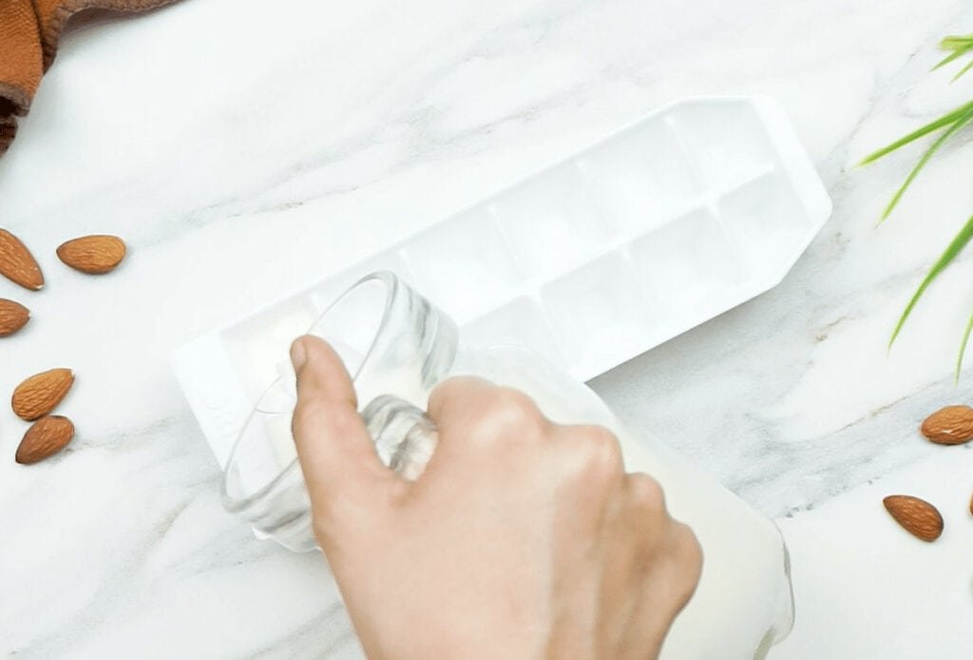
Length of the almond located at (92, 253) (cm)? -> 2.5
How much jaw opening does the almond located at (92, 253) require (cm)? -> 1.4
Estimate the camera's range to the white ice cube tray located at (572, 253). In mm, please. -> 584
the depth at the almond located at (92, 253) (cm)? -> 59.2
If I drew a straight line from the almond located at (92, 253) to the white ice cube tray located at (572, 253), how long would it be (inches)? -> 7.0
